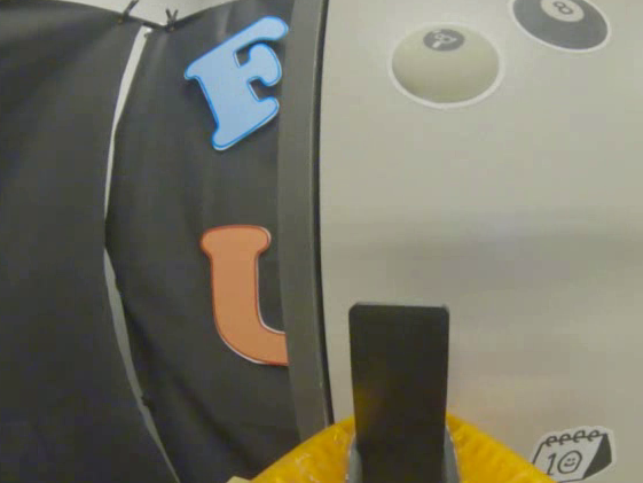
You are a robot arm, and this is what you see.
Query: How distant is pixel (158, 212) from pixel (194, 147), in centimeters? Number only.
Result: 18.9
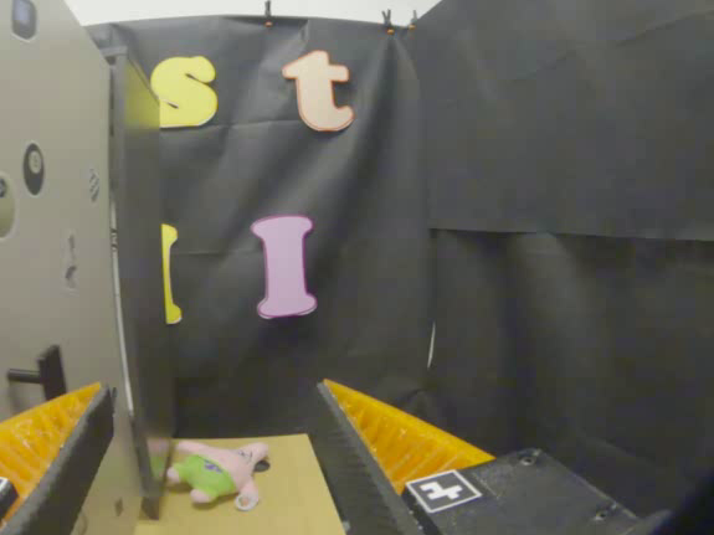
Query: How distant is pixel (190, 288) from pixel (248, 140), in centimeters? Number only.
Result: 48.2
